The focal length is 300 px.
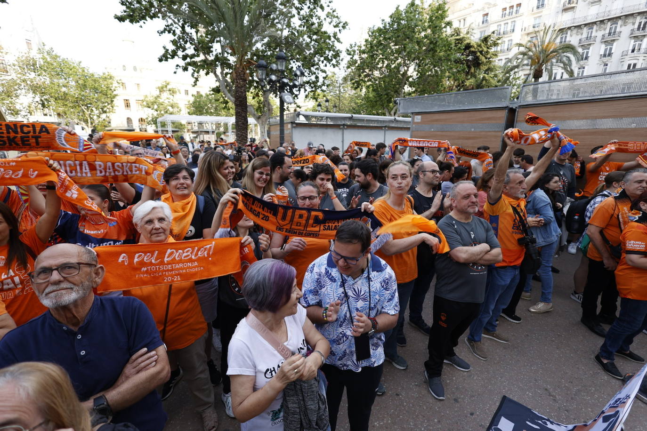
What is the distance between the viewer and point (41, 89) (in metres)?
29.8

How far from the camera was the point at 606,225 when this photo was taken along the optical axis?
3.75 m

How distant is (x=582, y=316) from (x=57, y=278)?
19.9 feet

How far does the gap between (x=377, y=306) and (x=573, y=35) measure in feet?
215

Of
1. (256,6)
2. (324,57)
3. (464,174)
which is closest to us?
(464,174)

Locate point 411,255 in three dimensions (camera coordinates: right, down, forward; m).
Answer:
(0.99, 0.45, 3.31)

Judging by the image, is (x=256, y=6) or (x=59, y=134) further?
(x=256, y=6)

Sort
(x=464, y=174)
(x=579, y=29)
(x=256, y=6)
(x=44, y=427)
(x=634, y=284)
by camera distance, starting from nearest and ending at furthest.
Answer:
(x=44, y=427)
(x=634, y=284)
(x=464, y=174)
(x=256, y=6)
(x=579, y=29)

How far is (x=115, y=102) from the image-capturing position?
63781 millimetres

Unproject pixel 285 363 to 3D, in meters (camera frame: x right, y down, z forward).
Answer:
(-0.20, 0.76, 1.52)

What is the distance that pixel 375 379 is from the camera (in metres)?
2.18

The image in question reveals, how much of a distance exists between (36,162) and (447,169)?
19.1 feet

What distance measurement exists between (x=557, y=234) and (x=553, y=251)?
0.89ft

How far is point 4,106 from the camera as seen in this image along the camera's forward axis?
28062 mm

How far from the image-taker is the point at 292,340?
1.76 meters

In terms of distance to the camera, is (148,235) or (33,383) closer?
(33,383)

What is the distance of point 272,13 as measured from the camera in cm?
1455

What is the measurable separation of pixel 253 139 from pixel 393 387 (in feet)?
71.9

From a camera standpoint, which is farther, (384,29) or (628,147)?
(384,29)

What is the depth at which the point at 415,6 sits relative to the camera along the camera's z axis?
23703 mm

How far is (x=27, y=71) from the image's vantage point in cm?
2912

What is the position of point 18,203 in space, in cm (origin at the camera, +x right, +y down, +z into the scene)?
(-309, -13, 299)

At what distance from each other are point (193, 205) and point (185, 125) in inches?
2463
